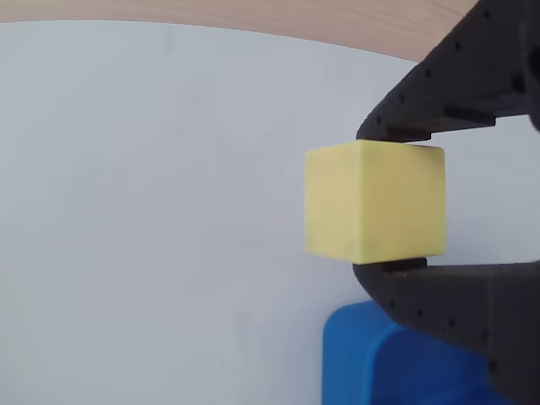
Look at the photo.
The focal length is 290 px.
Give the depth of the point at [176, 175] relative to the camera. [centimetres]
20.9 centimetres
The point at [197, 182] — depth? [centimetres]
21.2 centimetres
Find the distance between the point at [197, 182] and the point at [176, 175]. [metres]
0.015 metres
